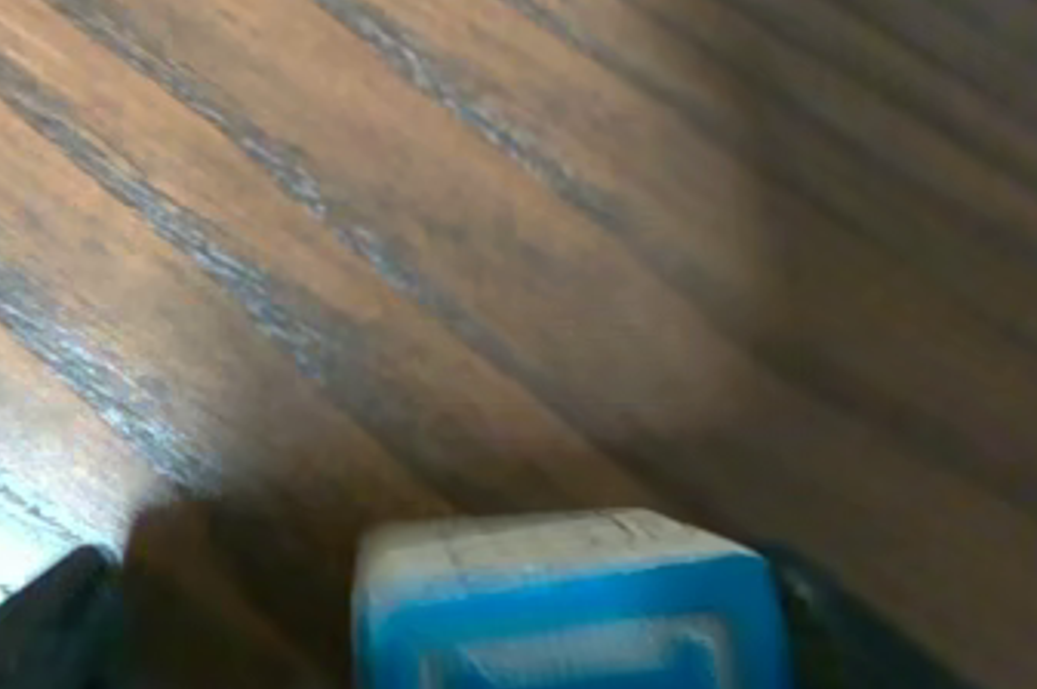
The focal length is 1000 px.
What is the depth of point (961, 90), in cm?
11.2
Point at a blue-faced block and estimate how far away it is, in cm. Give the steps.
Position in the image: (573, 638)
Endpoints: (358, 665), (786, 665)
Span in pixels = 786 - 358 = 428 px
Real span ≈ 3.2 cm
Depth = focal length · real span / span in pixels = 1000 · 3.2 / 428 = 7.5 cm
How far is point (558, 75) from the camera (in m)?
0.110
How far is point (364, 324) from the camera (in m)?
0.105
